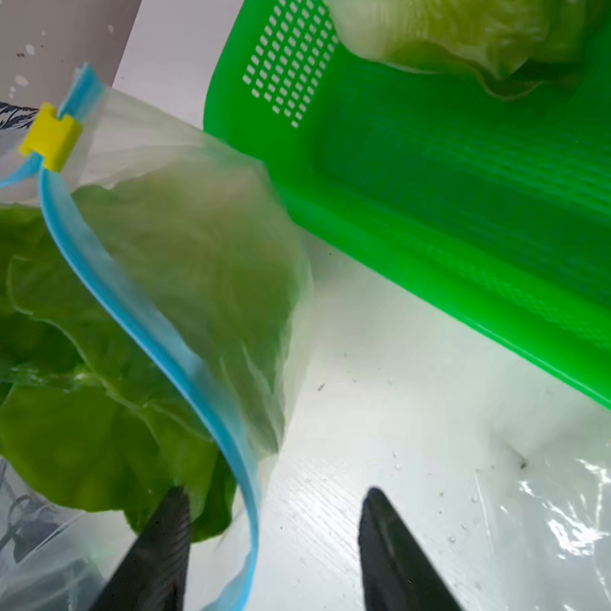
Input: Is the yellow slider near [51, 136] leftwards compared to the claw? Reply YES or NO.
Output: YES.
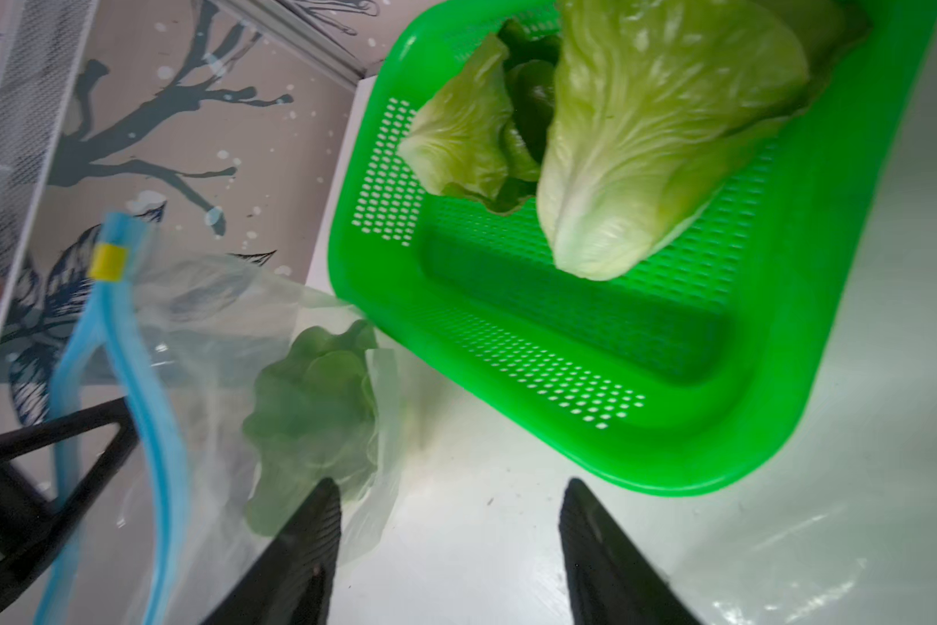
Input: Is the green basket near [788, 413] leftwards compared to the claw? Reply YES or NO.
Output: NO.
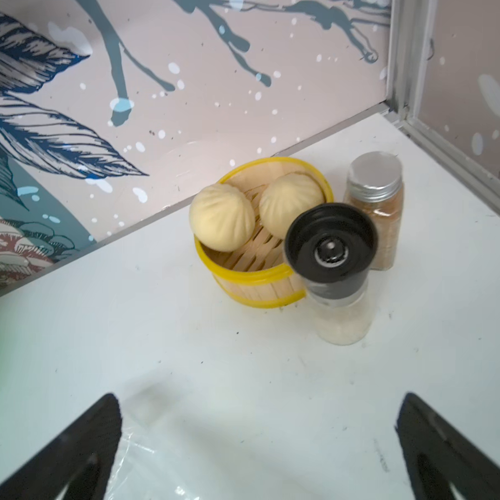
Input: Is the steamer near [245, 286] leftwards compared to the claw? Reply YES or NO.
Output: YES.
